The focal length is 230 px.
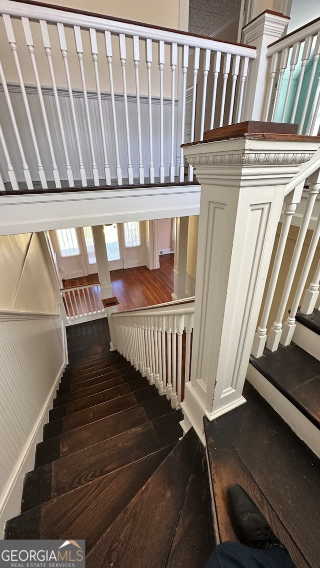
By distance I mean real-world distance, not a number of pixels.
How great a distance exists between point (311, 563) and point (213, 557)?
0.27 meters

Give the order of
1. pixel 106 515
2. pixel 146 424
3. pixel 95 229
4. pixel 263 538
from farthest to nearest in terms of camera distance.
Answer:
pixel 95 229, pixel 146 424, pixel 106 515, pixel 263 538

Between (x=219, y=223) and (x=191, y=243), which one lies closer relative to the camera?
(x=219, y=223)

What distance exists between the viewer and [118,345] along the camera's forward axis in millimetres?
3547

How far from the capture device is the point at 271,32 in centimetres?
157

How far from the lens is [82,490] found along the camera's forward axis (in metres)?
1.09

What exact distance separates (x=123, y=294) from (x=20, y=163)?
3.94m

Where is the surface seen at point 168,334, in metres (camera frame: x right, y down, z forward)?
(0.05, 0.31, 1.42)

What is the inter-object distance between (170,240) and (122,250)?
171 cm

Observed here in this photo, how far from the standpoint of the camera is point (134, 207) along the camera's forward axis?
5.53 ft

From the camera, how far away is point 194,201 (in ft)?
6.11

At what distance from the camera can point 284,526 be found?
653mm

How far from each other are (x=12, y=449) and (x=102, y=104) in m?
2.93

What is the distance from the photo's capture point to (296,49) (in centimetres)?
146

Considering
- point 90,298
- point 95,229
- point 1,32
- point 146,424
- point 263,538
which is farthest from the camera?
point 90,298

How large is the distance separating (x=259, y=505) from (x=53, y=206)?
1729 mm

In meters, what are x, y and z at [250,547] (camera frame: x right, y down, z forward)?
(0.23, 0.68, 0.59)

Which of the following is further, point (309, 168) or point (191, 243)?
point (191, 243)

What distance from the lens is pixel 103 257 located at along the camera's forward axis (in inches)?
174

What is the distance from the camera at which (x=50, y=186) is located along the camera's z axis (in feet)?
5.03

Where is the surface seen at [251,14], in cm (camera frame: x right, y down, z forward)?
(89, -262, 225)

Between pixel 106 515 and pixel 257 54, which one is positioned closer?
pixel 106 515

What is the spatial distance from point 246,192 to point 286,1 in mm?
2884
